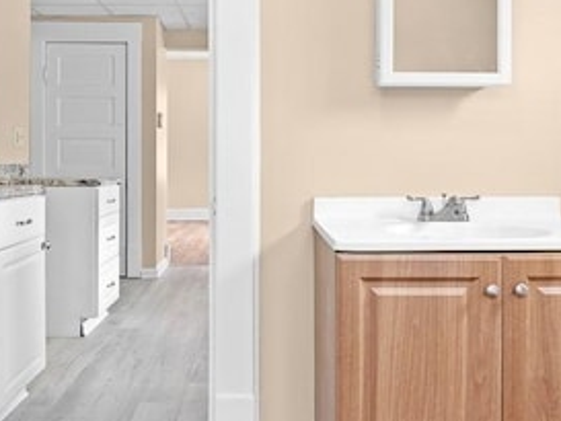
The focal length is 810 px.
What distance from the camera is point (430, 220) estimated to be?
239cm

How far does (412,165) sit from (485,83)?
0.33 meters

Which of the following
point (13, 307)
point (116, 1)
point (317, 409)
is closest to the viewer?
point (317, 409)

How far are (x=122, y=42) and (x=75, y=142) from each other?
0.93 m

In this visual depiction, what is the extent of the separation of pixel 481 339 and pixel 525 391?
0.49 feet

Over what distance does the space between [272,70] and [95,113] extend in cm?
455

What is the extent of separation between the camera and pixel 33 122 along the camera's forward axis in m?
6.72

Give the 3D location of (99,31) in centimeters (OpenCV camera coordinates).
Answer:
(-152, -150, 673)

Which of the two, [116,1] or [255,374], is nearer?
[255,374]

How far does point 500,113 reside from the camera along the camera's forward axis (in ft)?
8.28

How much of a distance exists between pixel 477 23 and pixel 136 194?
15.6 ft

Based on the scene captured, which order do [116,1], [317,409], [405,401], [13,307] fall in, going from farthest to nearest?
1. [116,1]
2. [13,307]
3. [317,409]
4. [405,401]

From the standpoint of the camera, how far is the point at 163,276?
280 inches

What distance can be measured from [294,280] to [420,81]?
2.34 feet

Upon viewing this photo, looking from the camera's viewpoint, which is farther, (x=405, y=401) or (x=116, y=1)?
(x=116, y=1)

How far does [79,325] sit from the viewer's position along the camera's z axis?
15.3ft

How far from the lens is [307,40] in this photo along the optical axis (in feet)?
8.18

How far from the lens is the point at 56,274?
465 cm

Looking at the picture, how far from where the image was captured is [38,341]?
146 inches

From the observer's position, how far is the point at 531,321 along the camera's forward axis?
6.14 ft

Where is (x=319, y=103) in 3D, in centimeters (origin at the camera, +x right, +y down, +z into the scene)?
(12, -33, 250)

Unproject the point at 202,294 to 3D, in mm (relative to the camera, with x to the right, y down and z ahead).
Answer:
(-595, 635, 6170)

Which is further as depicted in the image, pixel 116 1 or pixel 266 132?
pixel 116 1
